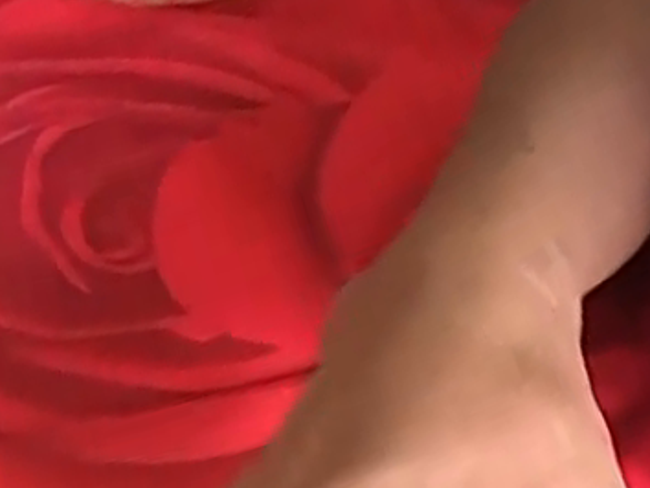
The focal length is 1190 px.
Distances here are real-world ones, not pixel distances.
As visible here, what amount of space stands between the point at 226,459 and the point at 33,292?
0.087m

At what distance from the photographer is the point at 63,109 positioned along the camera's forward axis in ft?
1.392

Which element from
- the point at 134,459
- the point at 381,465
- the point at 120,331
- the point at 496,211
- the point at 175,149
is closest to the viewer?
the point at 381,465

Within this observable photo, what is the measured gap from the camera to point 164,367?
332 mm

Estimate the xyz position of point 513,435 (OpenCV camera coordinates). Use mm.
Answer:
(31, 32, 200)

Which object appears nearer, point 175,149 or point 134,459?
point 134,459

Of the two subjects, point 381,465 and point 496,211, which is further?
point 496,211

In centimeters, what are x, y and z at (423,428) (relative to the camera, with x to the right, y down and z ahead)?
(1.6, 3.1, 20.1)

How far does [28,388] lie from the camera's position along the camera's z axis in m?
0.325

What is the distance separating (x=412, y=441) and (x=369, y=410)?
0.013m

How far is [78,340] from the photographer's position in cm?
33.9

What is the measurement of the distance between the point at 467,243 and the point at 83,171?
7.58 inches

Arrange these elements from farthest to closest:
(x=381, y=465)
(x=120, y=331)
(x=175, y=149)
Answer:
(x=175, y=149)
(x=120, y=331)
(x=381, y=465)

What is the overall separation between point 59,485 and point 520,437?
0.474ft

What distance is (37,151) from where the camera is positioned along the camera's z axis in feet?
1.337

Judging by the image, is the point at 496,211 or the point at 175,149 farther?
the point at 175,149

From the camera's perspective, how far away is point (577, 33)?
13.29 inches

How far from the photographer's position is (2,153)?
411 millimetres

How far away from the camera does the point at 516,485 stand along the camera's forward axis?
0.637ft

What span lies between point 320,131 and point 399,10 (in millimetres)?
73

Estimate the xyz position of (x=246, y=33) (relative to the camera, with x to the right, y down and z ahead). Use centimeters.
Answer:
(-3.0, -7.9, 45.3)

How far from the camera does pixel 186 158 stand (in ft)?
1.331

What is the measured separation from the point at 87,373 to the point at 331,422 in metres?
0.139
